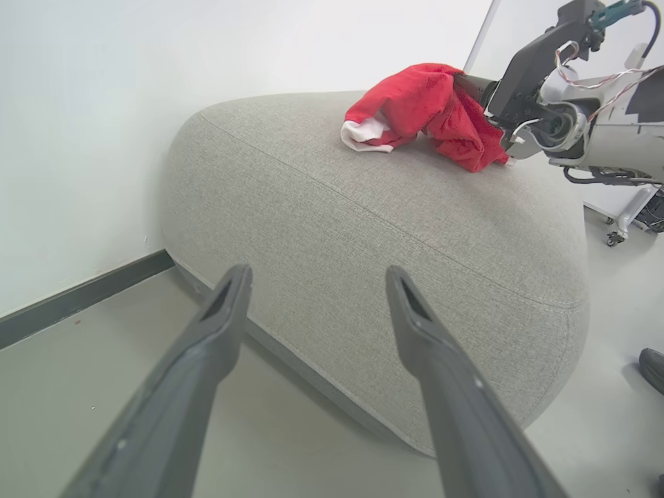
(1) For this image, determine the depth of the point at x=10, y=394. Measure in centimetres.
Solution: 36.5
(2) For this image, determine the depth of the pale wall at x=8, y=137. Measure in centimetres.
Solution: 33.5
(3) For this image, determine the depth of the point at x=640, y=298. Measure in centimetres.
Solution: 120.4
(4) For this image, determine the depth of the point at x=308, y=16. Measure in centimetres.
Solution: 60.3
(5) For this image, determine the depth of the point at x=558, y=312. Measure in centimetres.
Solution: 30.6
(6) For this image, determine the depth of the point at x=113, y=61. Measure in centimetres.
Solution: 38.3
